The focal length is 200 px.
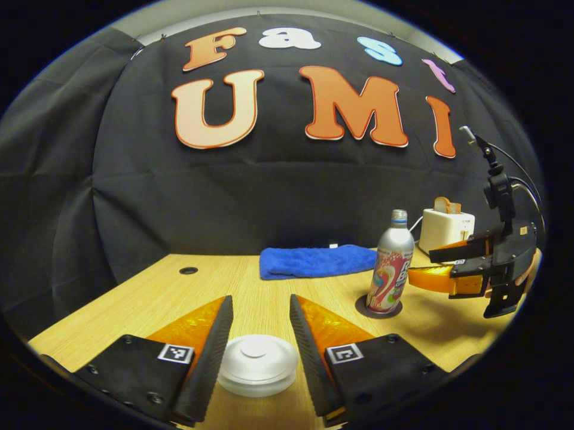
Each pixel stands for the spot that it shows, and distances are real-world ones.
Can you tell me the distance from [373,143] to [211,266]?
2.172ft

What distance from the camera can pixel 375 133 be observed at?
0.50 metres

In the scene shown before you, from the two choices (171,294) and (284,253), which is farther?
(284,253)

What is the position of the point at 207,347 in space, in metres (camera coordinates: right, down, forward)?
(-0.032, 0.067, 0.059)

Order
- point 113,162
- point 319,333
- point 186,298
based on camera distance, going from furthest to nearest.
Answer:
point 113,162 → point 186,298 → point 319,333

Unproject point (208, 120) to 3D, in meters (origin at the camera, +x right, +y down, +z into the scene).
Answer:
(-0.235, -0.340, 0.496)

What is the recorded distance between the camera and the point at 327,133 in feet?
1.69

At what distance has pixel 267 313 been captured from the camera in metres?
0.30

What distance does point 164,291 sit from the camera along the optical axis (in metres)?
0.34

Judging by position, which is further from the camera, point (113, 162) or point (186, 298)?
point (113, 162)

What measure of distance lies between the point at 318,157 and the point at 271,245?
34.8cm

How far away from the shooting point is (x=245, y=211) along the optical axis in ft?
1.92

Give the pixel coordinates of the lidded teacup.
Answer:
(258, 365)

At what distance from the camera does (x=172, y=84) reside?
1.439 feet

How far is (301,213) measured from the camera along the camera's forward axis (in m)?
0.59

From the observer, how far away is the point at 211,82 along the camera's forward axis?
0.46 meters

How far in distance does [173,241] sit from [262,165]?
431 mm

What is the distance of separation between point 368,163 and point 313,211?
24.5 cm
